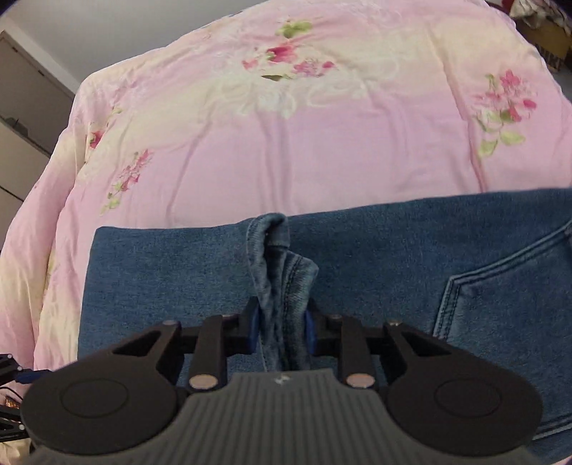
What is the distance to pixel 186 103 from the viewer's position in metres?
0.432

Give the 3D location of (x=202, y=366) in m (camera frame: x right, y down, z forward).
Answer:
(-0.021, 0.033, 0.063)

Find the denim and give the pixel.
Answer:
(282,258)

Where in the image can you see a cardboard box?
(547, 43)

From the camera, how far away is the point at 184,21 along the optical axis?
1.273m

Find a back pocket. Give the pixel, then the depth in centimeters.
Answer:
(501, 304), 14.1 centimeters

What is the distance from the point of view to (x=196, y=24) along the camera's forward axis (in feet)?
4.242

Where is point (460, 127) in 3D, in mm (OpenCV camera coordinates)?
(185, -119, 216)

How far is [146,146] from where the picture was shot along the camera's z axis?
1.421 feet

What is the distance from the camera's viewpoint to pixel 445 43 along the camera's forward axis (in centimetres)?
25.3

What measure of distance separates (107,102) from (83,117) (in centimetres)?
9.9

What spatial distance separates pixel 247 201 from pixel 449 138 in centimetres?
22.7

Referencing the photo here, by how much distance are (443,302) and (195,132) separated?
400mm

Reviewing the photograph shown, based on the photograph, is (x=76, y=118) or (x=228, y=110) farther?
(x=76, y=118)

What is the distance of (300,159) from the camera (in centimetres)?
28.2

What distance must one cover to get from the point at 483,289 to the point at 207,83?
0.524 metres

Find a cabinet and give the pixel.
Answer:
[29, 100]

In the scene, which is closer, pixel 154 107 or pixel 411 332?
pixel 411 332

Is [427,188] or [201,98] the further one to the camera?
[201,98]

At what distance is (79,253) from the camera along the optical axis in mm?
410

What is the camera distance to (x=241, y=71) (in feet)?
1.327
